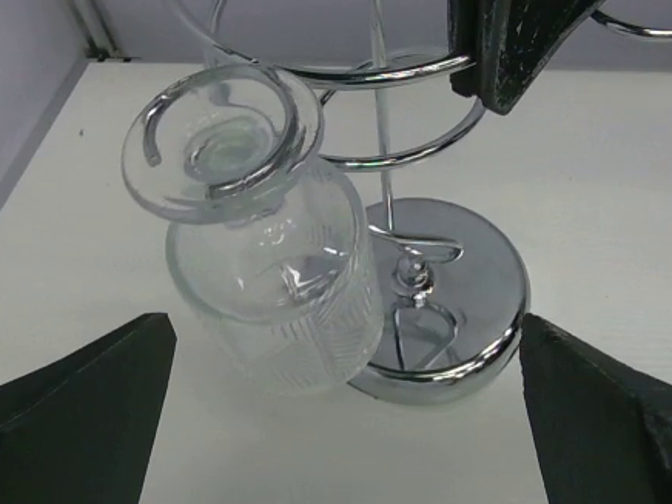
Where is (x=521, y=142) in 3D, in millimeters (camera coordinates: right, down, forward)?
(144, -85, 467)

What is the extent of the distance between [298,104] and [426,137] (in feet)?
1.084

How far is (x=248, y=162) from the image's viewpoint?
16.0 centimetres

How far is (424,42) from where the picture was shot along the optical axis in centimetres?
57.5

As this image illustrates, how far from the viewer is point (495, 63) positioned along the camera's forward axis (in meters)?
0.169

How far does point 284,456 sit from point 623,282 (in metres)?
0.240

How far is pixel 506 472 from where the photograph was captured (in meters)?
0.327

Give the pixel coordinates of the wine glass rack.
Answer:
[444, 312]

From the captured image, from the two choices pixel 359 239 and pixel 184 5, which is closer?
pixel 359 239

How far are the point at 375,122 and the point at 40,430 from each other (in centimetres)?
43.2

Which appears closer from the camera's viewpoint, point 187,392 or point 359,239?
point 359,239

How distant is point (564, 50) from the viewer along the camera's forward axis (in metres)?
0.531

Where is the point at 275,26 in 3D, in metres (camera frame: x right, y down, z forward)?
(-0.060, -0.222, 0.594)

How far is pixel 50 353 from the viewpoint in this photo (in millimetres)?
404

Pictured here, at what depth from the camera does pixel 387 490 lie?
328 mm

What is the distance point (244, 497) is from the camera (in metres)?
0.335

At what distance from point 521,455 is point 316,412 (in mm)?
119

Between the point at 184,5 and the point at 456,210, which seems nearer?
the point at 456,210
